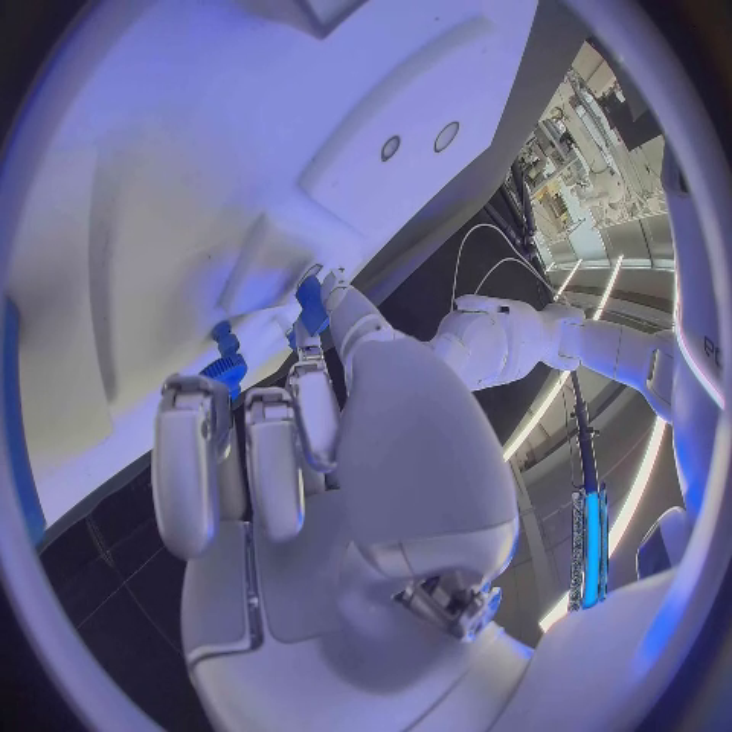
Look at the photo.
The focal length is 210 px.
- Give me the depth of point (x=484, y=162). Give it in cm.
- 18.5 centimetres
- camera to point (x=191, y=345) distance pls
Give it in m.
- 0.099 metres
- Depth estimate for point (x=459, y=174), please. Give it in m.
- 0.171 metres
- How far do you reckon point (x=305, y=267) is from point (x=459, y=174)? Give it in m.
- 0.190 metres
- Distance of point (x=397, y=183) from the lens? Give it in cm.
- 11.3 centimetres
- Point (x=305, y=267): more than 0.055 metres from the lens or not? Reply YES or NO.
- YES
